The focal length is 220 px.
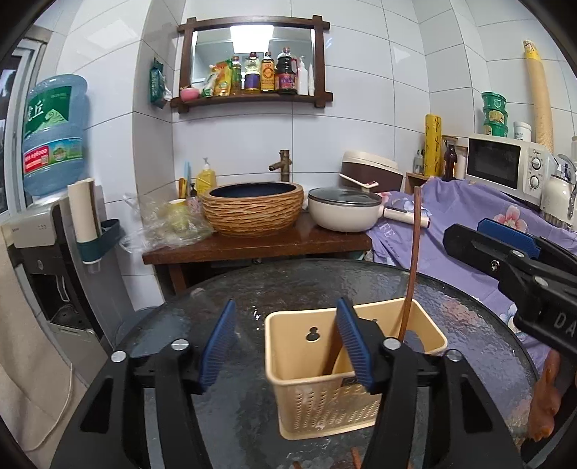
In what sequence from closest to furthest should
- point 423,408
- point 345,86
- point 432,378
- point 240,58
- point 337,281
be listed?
1. point 432,378
2. point 423,408
3. point 337,281
4. point 240,58
5. point 345,86

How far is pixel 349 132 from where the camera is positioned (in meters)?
1.055

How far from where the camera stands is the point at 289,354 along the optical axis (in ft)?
0.630

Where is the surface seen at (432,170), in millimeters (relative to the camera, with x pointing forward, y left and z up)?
(997, -778, 357)

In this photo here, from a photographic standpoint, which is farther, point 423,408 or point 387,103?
point 387,103

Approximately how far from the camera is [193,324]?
14.25 inches

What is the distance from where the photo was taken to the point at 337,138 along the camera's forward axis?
1060mm

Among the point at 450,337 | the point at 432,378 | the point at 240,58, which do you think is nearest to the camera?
the point at 432,378

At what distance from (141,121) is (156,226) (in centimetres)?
39.1

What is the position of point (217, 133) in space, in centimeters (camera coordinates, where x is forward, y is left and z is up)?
(96.0, 34.0, 48.9)

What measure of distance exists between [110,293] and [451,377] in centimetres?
92.2

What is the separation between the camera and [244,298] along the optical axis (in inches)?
17.66

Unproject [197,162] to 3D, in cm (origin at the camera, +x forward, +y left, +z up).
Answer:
(99.1, 44.2, 35.3)

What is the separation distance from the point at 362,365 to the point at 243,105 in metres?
1.117

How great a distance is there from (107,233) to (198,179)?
1.695ft

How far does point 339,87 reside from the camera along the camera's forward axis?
0.959 m

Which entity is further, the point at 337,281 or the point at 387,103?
the point at 387,103

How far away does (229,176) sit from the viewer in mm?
1042

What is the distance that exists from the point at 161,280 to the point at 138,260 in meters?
0.123

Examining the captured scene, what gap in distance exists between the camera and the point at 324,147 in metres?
1.067

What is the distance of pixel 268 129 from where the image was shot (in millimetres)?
994

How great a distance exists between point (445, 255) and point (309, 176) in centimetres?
73.7

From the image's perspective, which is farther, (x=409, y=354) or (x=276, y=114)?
(x=276, y=114)
